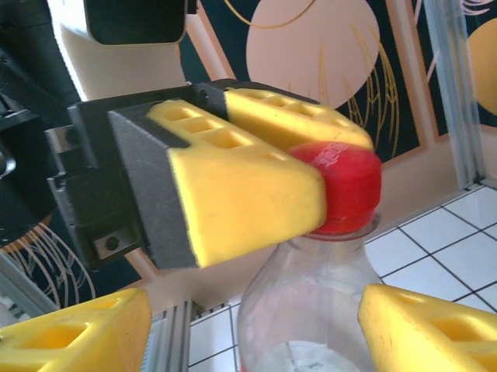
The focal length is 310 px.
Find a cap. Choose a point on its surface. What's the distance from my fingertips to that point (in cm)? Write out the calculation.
Where the fingertips would meet: pixel (255, 302), depth ≈ 9.3 cm
Cap: pixel (349, 168), depth ≈ 8.1 cm
Ahead = object depth - fingertip depth = 8.1 - 9.3 = -1.2 cm
Right of the fingertips ≈ 2.5 cm
Down from the fingertips ≈ -4.0 cm
Distance = √(ahead² + right² + down²) = √((-1.2)² + 2.5² + (-4.0)²) = 4.9 cm
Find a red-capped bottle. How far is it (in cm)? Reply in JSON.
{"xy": [299, 325], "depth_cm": 9.7}
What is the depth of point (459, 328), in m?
0.070
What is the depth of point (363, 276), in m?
0.094
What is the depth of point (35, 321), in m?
0.071
